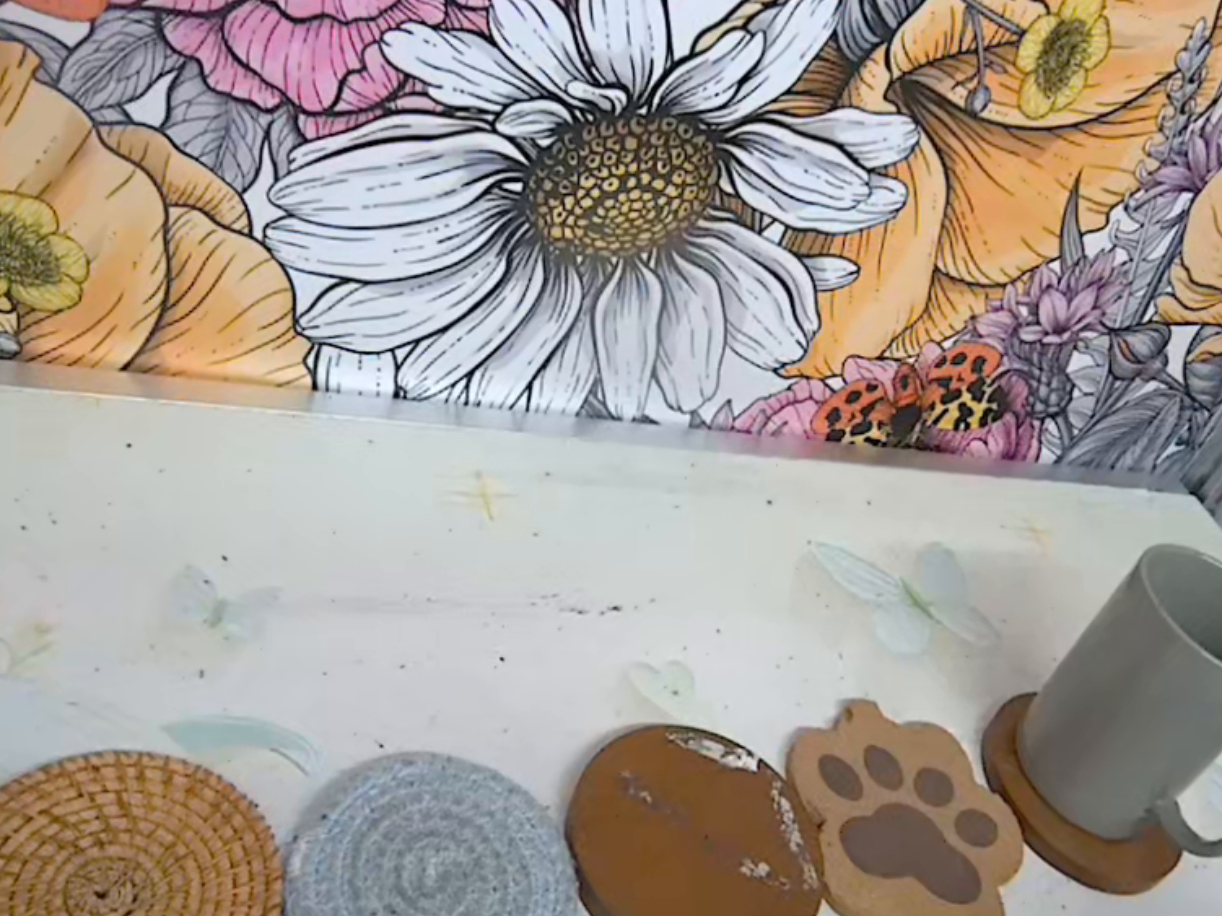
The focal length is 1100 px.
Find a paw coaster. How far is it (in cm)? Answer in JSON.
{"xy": [925, 850], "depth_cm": 49.7}
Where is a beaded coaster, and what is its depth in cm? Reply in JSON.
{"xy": [425, 863], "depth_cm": 40.4}
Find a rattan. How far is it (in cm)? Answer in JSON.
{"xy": [100, 890], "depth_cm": 35.9}
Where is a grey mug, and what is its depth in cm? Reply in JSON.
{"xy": [1173, 672], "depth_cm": 47.5}
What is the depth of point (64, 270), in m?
0.52
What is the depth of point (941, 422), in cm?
78.7
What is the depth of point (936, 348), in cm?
73.5
